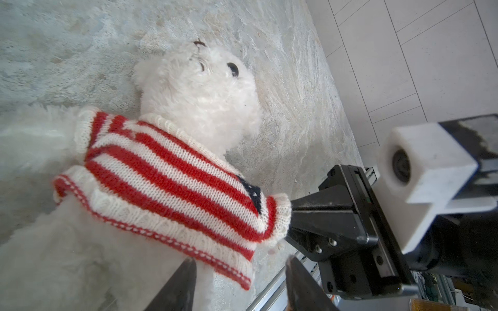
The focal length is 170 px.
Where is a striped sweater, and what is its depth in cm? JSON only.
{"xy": [153, 184], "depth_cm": 11.4}
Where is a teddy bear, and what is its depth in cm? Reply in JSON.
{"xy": [154, 202], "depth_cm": 11.3}
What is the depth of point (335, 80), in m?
0.645
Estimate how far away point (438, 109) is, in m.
0.486
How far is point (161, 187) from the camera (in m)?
0.115
